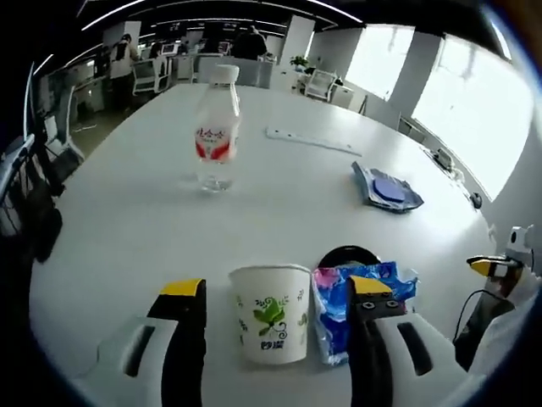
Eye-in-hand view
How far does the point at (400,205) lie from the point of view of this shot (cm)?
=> The point at (400,205) sits about 34 centimeters away.
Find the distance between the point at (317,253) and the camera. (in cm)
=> Roughly 23 centimeters from the viewpoint.
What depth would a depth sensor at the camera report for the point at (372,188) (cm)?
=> The depth is 36 centimeters.
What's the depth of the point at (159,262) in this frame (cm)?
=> Approximately 16 centimeters.
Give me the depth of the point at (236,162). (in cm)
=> About 32 centimeters from the camera.
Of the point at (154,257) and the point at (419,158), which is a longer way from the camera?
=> The farther one is the point at (419,158).
